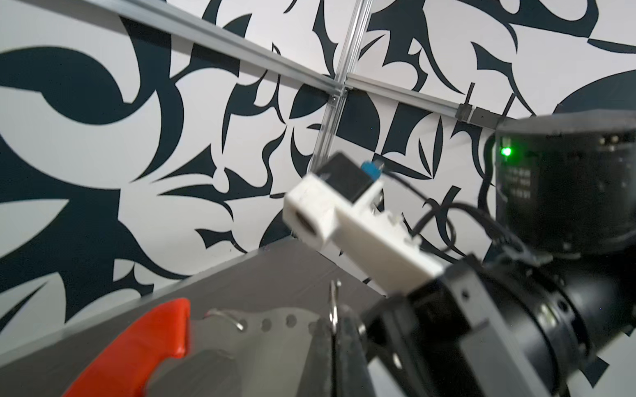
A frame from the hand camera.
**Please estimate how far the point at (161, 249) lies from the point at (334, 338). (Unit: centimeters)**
Best guess: 51.4 centimeters.

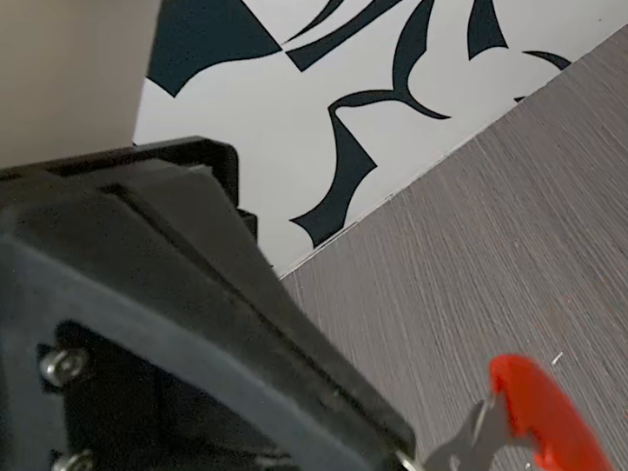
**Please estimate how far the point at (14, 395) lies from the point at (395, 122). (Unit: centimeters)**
Best guess: 53.5 centimeters.

